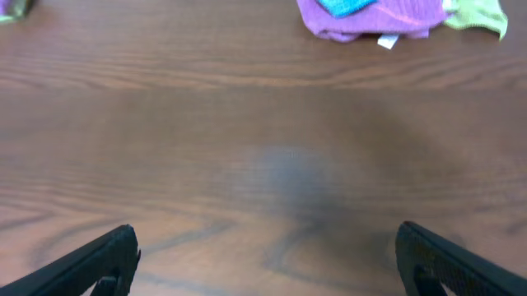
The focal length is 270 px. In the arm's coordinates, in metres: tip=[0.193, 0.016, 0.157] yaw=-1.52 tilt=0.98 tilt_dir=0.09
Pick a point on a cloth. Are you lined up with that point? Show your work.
Cloth: at (392, 16)
Going straight down, the gripper lands at: (274, 284)
Gap right in the picture ≈ 0.161 m
Gap up in the picture ≈ 0.304 m
Picture right, in the arm's axes = (cos(yaw), sin(yaw)) = (cos(-1.52), sin(-1.52)) = (0.051, -0.999)
Picture up, in the arm's axes = (-sin(yaw), cos(yaw)) = (0.999, 0.051)
Move = gap right × picture right + gap up × picture up = 0.161 × (0.051, -0.999) + 0.304 × (0.999, 0.051) = (0.312, -0.145) m
Goal = tip + move = (0.193, 0.016) + (0.312, -0.145) = (0.505, -0.129) m
Length of the move = √(0.312² + (-0.145)²) = 0.344 m
Lined up (within 0.02 m)? 0.344 ≥ 0.02, so no
